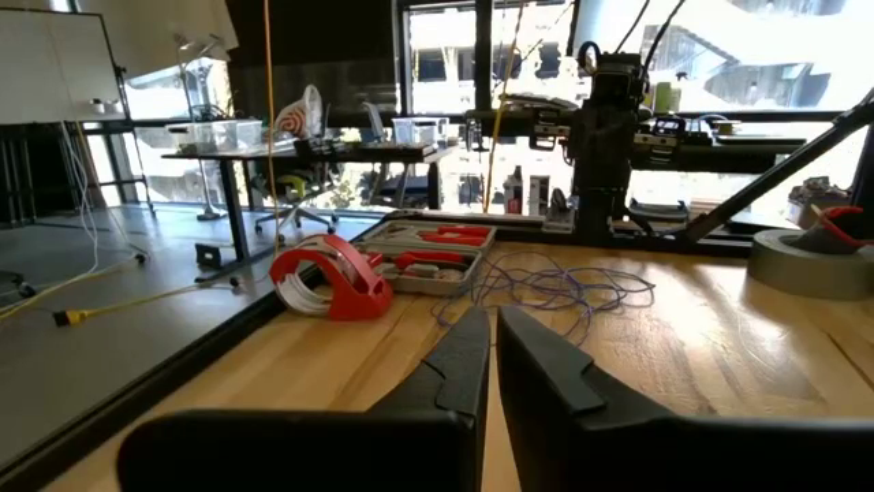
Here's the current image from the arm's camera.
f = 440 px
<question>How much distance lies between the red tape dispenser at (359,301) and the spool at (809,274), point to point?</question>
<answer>0.557 meters</answer>
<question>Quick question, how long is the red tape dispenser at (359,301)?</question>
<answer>0.140 meters</answer>
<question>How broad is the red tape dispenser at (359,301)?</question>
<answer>0.091 meters</answer>
